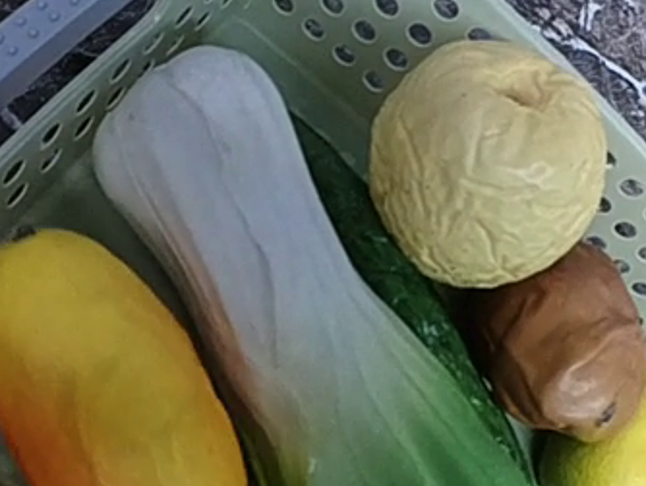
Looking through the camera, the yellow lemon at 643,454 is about 8.0 inches away.
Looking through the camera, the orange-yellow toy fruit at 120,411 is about 5.2 inches away.
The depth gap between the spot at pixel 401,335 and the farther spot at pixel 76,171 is 1.2 inches.
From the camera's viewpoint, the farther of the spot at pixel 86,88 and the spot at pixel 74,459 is the spot at pixel 86,88.
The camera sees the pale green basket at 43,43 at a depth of 5.1 inches.
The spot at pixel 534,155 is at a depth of 6.4 inches.
